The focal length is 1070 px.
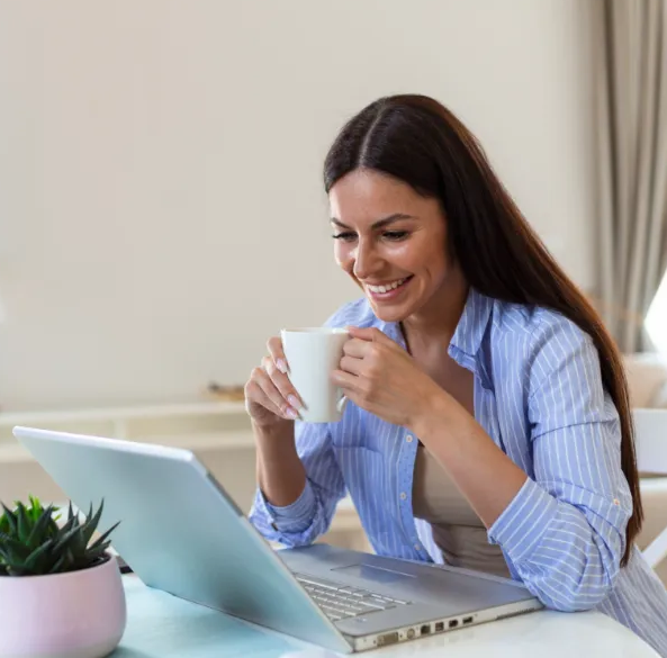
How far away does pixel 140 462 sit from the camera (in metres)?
0.85

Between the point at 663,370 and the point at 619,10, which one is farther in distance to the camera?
the point at 619,10

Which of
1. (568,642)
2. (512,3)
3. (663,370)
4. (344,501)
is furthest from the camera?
(512,3)

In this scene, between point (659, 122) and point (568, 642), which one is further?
point (659, 122)

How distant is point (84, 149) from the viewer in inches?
126

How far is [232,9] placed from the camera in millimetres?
3397

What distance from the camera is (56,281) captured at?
125 inches

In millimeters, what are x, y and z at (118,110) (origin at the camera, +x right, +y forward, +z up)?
(-649, 3240, 659)

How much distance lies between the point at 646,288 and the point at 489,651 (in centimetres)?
346

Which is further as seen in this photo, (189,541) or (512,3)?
(512,3)

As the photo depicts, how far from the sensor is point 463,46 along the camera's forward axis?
3.82 meters

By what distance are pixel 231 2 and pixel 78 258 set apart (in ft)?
3.12

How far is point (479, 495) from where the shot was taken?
42.6 inches

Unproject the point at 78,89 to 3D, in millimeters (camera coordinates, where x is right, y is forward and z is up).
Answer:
(-759, 3191, 713)

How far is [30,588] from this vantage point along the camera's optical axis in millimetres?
817

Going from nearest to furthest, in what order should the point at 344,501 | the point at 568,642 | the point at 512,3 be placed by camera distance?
the point at 568,642 → the point at 344,501 → the point at 512,3

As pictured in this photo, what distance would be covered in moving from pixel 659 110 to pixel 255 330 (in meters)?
1.84

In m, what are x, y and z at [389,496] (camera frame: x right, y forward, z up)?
(0.07, 1.41, -0.22)

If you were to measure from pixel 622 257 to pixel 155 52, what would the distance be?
1941 mm

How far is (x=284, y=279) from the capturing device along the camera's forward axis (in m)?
3.49

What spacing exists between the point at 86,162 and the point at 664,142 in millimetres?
2204

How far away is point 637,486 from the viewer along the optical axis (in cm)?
133

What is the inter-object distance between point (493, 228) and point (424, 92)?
2505 millimetres
